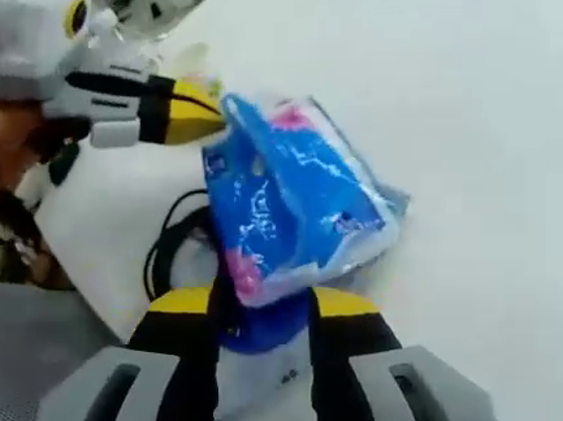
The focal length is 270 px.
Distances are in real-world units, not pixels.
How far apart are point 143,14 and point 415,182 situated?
5.172 m

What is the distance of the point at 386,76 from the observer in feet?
0.795

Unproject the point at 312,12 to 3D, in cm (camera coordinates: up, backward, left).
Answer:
(31.3, -35.7, -5.7)

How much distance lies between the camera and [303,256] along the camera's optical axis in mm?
141

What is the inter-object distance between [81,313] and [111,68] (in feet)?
0.846

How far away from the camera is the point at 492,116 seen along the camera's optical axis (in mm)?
179

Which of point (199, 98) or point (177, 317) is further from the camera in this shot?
point (199, 98)

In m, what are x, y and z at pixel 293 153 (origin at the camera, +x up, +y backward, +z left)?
(0.034, -0.166, -0.007)

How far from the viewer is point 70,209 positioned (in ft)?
1.147

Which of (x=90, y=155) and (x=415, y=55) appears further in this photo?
(x=90, y=155)

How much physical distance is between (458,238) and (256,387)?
162 millimetres

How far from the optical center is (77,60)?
0.427ft

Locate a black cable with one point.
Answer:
(168, 238)

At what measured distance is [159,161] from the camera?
1.019ft

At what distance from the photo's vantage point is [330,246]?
141mm

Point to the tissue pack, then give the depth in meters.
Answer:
(295, 199), 0.150 meters

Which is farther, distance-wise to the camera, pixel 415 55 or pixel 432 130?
pixel 415 55

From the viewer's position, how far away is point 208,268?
0.213 meters

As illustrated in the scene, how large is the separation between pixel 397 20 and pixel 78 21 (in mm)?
360
